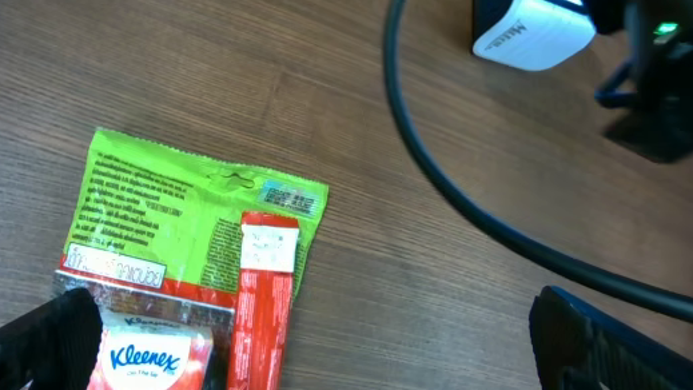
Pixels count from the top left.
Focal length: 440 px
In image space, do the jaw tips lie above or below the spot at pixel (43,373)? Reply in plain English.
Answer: The jaw tips appear above the spot at pixel (43,373) in the shot.
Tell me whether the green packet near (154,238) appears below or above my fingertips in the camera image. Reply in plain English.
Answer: The green packet near (154,238) appears above the fingertips in the camera image.
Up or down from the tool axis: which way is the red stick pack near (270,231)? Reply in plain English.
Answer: In the gripper frame, pointing straight at the red stick pack near (270,231) requires the gripper to move down.
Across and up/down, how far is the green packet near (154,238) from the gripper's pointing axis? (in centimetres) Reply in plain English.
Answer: In gripper coordinates, pointing the fingers straight at the green packet near (154,238) calls for a shift of 8.5 cm left and 6.6 cm down.
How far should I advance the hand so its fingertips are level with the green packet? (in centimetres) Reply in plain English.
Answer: The green packet lies ahead of the gripper tips, along the gripper axis, by 11.5 cm.
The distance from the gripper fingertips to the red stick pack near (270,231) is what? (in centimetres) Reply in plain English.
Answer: Right now, the red stick pack is 15.3 cm from the gripper tips.
